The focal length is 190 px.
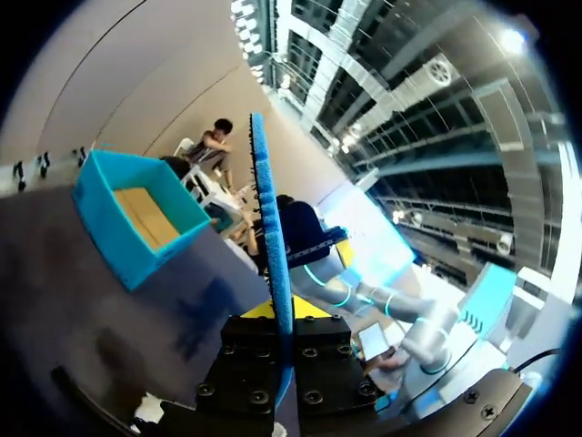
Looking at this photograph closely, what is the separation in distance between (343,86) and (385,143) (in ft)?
7.250

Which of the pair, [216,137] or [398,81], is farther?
[398,81]

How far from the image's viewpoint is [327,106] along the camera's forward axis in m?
5.558

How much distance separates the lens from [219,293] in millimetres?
609

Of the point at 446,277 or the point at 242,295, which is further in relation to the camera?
the point at 446,277

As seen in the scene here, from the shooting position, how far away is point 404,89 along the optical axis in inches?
108.46

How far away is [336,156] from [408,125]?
3.265 metres

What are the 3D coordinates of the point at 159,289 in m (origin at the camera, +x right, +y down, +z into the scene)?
(-0.327, 0.169, 0.383)

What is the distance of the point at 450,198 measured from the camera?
13.101 feet

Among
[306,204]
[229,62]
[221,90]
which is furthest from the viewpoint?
[221,90]

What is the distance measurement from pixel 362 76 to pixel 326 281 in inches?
190.09

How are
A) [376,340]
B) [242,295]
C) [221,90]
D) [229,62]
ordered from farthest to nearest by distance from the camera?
[376,340], [221,90], [229,62], [242,295]

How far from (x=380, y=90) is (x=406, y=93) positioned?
67.9 centimetres

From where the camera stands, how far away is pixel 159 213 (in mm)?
587

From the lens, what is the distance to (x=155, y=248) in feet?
1.530

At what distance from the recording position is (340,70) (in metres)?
3.713

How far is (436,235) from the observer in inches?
204.46

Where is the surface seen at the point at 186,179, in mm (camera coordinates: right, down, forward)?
(-959, -404, 1592)

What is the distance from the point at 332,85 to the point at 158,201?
18.426 feet

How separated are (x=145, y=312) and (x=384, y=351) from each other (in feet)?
8.256

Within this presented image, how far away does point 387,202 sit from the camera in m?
6.634

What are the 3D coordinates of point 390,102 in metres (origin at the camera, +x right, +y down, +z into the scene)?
(2.344, -2.786, 3.354)
